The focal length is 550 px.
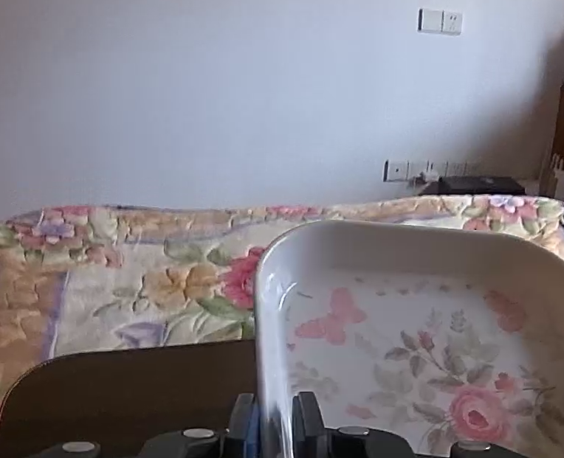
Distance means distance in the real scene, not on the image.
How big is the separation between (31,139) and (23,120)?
7.4 centimetres

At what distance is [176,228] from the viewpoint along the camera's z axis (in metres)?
1.183

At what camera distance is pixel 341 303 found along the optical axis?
206mm

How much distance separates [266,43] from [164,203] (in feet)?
2.206

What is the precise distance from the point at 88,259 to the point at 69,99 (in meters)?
0.958

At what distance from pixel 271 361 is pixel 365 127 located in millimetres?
1834

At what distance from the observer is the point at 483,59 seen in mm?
1862

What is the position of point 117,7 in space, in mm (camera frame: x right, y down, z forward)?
(-532, -733, 1645)

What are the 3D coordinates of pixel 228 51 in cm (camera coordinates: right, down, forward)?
(-17.6, -59.2, 175.8)

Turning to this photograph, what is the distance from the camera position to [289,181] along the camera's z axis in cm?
198.7

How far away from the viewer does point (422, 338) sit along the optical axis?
0.650 ft

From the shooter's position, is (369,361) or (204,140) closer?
(369,361)

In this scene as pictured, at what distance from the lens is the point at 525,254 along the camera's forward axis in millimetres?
217

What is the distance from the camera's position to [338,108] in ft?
6.197

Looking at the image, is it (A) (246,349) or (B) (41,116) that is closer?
(A) (246,349)

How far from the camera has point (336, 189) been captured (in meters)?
2.024

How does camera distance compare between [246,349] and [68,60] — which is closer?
[246,349]
